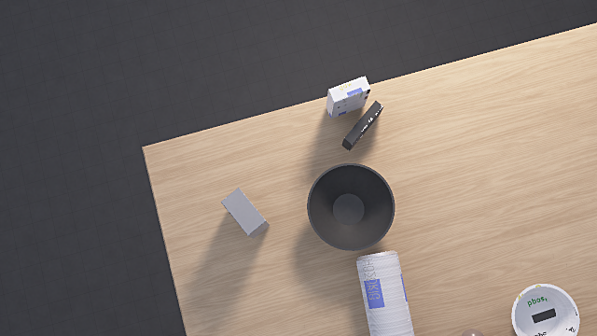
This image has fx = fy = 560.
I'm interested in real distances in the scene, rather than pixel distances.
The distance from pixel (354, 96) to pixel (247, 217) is 19.9 cm.
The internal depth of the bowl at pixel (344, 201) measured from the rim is 3.9 cm.
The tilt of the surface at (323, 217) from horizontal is 49 degrees.
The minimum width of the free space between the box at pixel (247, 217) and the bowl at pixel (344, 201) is 5.1 cm.
